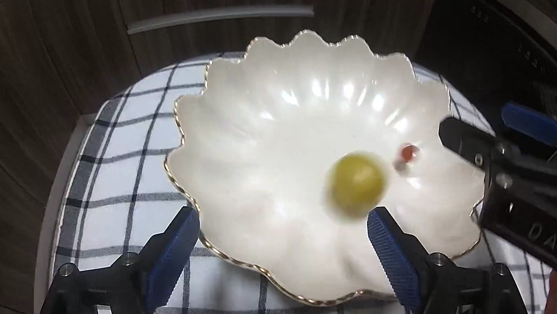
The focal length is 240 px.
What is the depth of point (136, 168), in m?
0.22
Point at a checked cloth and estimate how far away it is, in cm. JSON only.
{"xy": [127, 152], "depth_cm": 23.4}
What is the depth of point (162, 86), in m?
0.30
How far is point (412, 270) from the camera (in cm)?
6.3
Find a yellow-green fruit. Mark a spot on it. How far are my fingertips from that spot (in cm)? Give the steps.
Where the fingertips would meet: at (282, 207), depth ≈ 13.1 cm
Yellow-green fruit: at (356, 184), depth ≈ 18.4 cm
Ahead = object depth - fingertip depth = 18.4 - 13.1 = 5.3 cm
Right of the fingertips ≈ 5.8 cm
Down from the fingertips ≈ -0.4 cm
Total distance = sqrt(ahead^2 + right^2 + down^2) = sqrt(5.3^2 + 5.8^2 + (-0.4)^2) = 7.9 cm
